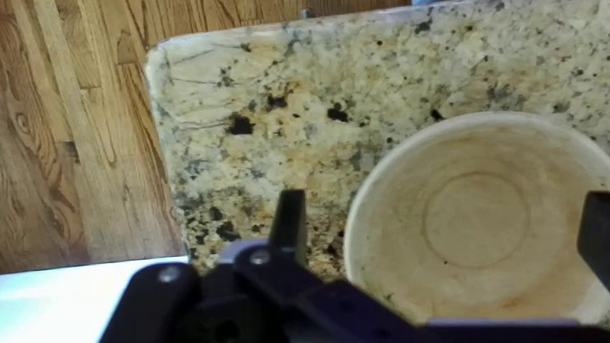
Range to pixel (x=456, y=32)? Report lengths in m. 0.370
Do you think pixel (x=447, y=126) or pixel (x=364, y=47) is closer to the camera? pixel (x=447, y=126)
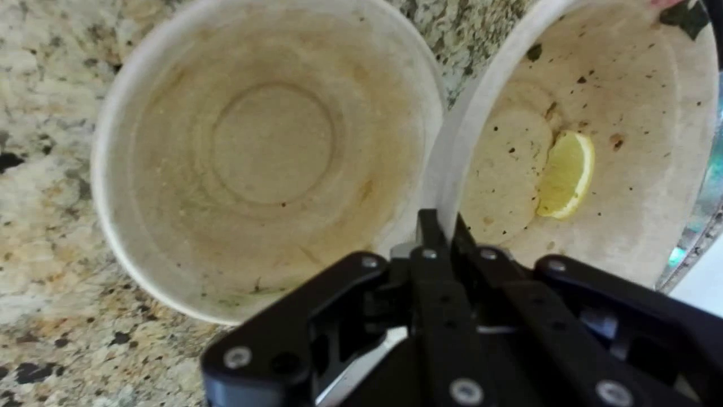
Range to pixel (x=296, y=122)? Report lengths in m. 0.278
Do you think pixel (x=436, y=281) or pixel (x=269, y=277) is closer to the camera? pixel (x=436, y=281)
